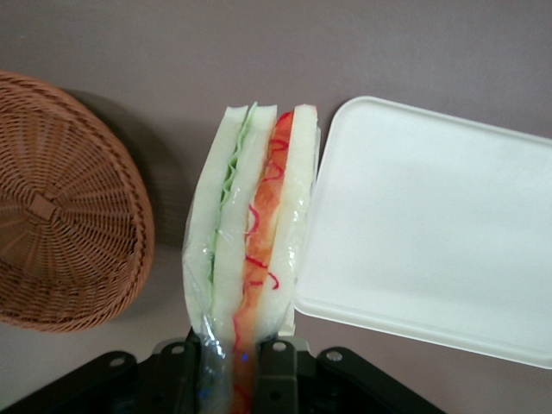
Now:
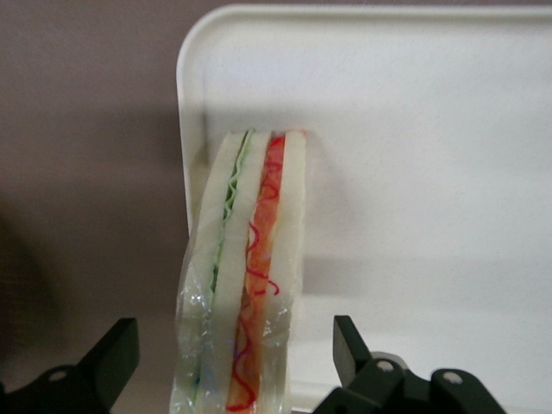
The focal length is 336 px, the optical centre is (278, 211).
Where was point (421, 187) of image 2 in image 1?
[435, 198]
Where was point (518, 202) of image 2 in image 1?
[480, 213]
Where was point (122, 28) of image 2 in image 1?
[304, 88]
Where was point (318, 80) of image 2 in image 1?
[398, 136]
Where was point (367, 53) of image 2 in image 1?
[425, 128]
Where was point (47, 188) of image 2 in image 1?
hidden
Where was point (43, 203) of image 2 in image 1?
hidden
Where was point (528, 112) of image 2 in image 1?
[491, 170]
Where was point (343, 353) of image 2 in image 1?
on the gripper
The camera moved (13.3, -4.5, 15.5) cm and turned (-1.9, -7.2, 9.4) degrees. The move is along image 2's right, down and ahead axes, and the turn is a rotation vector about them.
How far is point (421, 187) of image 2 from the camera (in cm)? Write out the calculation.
Match in image 1: (435, 198)
Lens distortion: small
With the camera's turn undone = (435, 198) rotated by (1.9, 7.2, -9.4) degrees = (485, 155)
Disparity in x = 485 - 421 = 64 px
Pixels from centre = 485 - 278 = 207 px
Depth = (focal length · move right - pixels from centre · move ahead) / disparity = (336 · 13.3 - 207 · 15.5) / 64 = (4468.8 - 3208.5) / 64 = 1260.3 / 64 = 19.7 cm
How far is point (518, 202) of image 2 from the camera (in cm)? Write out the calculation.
Match in image 1: (480, 213)
Lens distortion: small
With the camera's turn undone = (480, 213) rotated by (1.9, 7.2, -9.4) degrees = (539, 162)
Disparity in y = 162 - 202 = -40 px
Pixels from centre = 162 - 211 = -49 px
Depth = (focal length · move down - pixels from centre · move ahead) / disparity = (336 · (-4.5) - (-49) · 15.5) / (-40) = (-1512 - (-759.5)) / (-40) = -752.5 / (-40) = 18.8 cm
